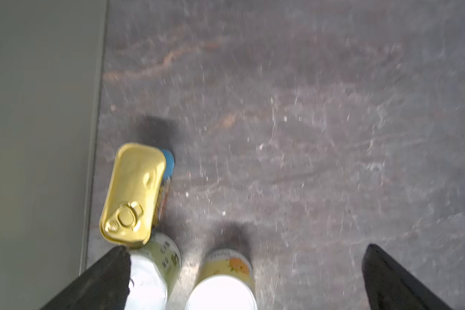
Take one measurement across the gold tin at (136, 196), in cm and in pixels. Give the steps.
Actual size ≈ 5.3 cm
Edges: (108, 189), (156, 201)
Size in pixels = √((156 - 108)² + (201 - 189)²) = 49 px
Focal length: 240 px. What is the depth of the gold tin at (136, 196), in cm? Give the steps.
Depth = focal length · actual size / size in pixels = 240 · 5.3 / 49 = 26.0 cm
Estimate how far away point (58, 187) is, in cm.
30.1
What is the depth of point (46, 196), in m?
0.300
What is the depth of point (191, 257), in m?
0.306
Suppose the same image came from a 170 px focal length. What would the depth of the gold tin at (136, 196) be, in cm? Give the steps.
Depth = focal length · actual size / size in pixels = 170 · 5.3 / 49 = 18.4 cm
